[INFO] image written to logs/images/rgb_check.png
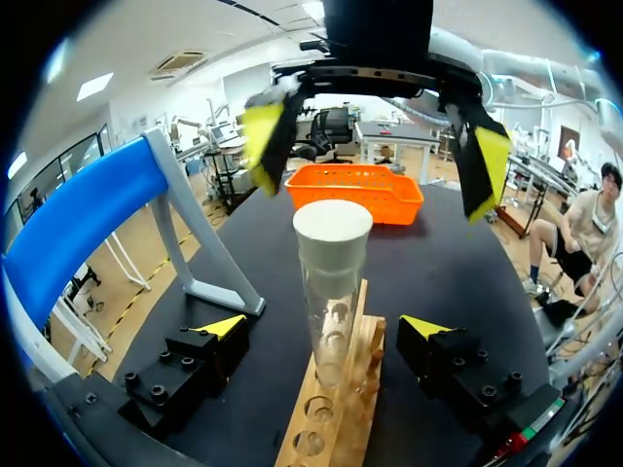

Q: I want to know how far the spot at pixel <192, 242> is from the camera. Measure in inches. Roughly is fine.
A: 71 inches
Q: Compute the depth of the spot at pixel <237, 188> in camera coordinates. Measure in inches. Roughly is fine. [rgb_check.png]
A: 93 inches
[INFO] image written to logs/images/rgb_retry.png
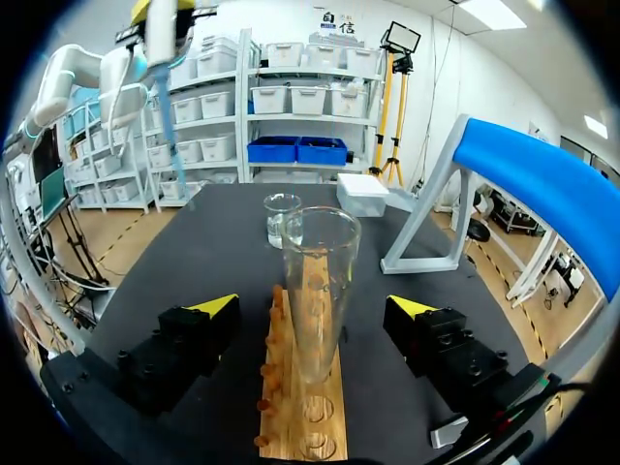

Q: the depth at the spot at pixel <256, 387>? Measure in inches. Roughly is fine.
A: 6 inches
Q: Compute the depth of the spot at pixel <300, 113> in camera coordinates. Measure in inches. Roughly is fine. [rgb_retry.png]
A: 57 inches
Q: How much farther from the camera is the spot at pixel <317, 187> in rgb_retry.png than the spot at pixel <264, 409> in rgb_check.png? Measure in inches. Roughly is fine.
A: 18 inches
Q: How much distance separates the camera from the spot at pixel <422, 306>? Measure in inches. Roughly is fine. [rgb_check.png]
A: 11 inches
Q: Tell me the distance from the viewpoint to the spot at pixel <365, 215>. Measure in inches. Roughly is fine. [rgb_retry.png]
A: 19 inches
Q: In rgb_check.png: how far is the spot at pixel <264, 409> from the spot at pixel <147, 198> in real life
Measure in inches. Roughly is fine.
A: 10 inches
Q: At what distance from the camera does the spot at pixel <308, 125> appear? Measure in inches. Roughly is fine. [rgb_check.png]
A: 131 inches
